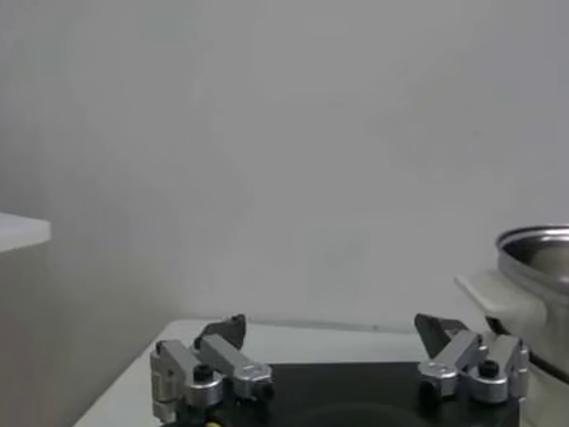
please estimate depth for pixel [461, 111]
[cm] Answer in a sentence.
The estimated depth of pixel [461, 111] from the camera is 61.8 cm.
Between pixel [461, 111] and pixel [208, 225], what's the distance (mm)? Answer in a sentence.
Pixel [461, 111] and pixel [208, 225] sit about 428 mm from each other.
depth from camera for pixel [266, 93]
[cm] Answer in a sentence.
The depth of pixel [266, 93] is 66.0 cm.
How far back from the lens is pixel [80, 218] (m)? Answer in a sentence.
Relative to the camera, pixel [80, 218] sits at a depth of 0.752 m.
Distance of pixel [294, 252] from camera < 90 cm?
yes
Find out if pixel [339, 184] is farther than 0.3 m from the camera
yes
